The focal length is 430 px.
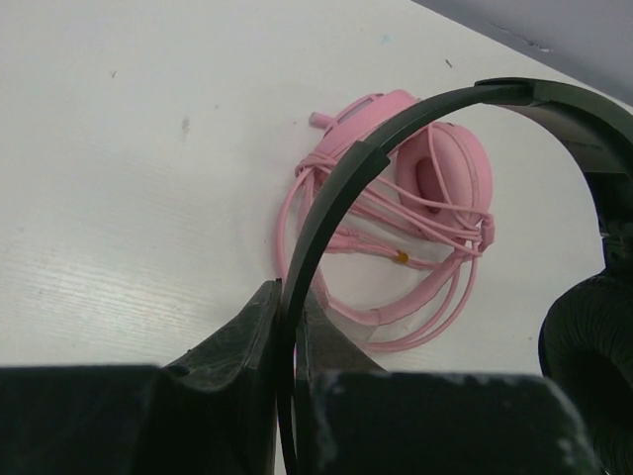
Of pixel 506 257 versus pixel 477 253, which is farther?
pixel 506 257

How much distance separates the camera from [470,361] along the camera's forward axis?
1.347 ft

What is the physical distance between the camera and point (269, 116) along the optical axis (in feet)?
1.35

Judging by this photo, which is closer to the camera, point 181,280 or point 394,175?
point 181,280

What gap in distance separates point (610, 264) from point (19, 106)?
1.316ft

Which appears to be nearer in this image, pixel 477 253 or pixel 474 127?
pixel 477 253

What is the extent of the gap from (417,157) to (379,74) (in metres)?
0.15

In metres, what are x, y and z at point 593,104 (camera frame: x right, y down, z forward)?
(0.069, -0.033, 0.108)

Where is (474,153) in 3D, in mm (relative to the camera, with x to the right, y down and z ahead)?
(126, -67, 348)

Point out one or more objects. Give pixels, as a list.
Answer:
- pink headphones [420,188]

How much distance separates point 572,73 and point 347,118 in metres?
0.45

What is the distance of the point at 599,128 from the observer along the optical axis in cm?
11.4

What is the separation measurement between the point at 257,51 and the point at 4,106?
0.741 feet

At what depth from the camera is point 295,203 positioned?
1.214ft

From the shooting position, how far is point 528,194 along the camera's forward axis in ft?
1.65

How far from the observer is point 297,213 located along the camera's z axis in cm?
38.1

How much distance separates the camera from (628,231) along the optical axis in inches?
5.27

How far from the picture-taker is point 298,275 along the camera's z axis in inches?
4.13
